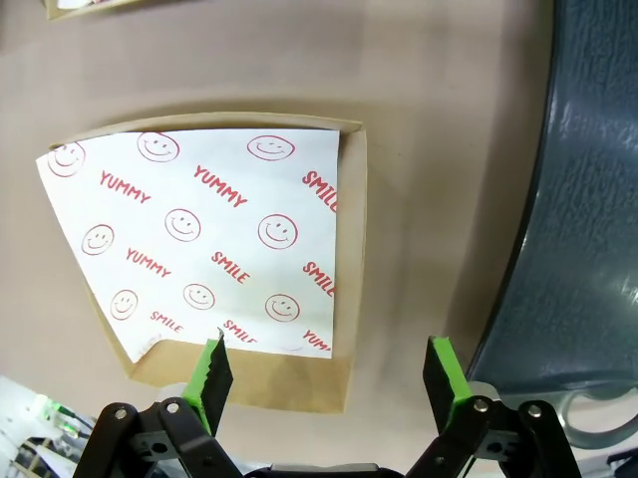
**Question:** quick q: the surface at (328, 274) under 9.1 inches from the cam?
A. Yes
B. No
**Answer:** A.

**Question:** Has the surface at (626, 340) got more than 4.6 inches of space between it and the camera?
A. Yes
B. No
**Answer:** A.

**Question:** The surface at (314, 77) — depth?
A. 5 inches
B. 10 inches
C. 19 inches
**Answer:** A.

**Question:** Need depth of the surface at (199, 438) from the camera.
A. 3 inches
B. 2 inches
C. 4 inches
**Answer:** A.

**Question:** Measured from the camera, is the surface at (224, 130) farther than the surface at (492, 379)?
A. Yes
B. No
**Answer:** B.

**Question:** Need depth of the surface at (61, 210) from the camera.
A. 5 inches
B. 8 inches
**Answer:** A.

